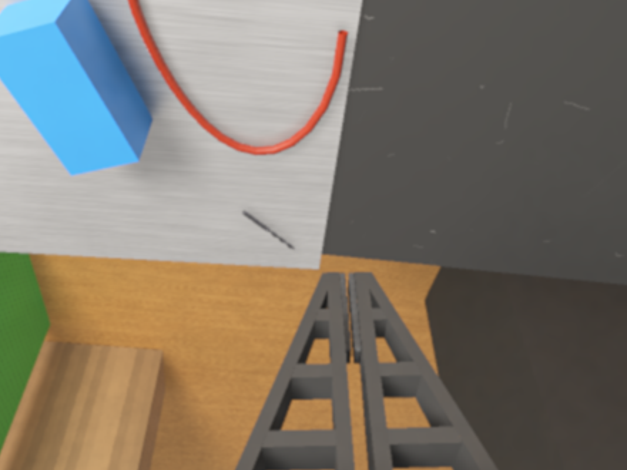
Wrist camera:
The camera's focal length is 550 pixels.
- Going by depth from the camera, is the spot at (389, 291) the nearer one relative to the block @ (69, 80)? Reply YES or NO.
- NO
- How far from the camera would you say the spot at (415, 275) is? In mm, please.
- Around 1904 mm.
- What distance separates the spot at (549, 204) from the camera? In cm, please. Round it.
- The depth is 49 cm.
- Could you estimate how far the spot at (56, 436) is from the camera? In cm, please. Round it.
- Roughly 193 cm from the viewpoint.
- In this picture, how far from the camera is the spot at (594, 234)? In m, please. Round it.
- Looks like 0.51 m.
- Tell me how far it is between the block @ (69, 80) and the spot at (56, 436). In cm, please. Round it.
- Estimated: 193 cm.
